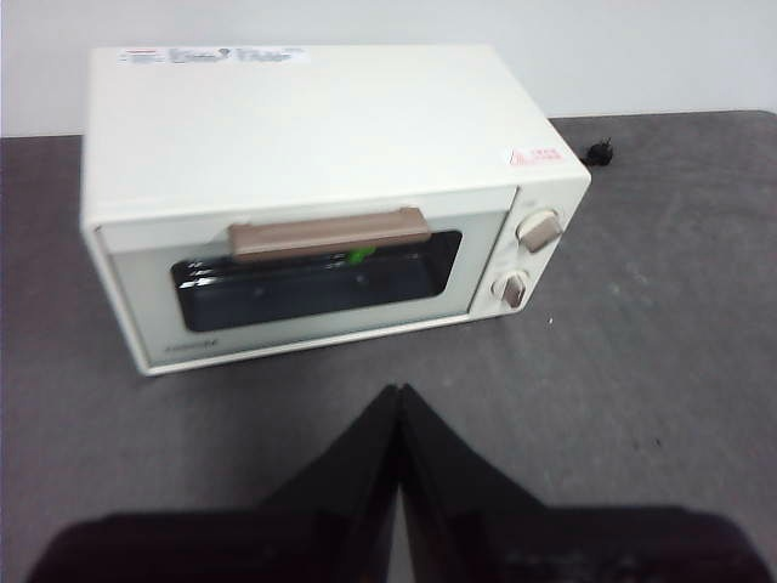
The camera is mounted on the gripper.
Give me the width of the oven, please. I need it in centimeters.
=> roughly 35.4cm
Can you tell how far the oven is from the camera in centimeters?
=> roughly 41.5cm
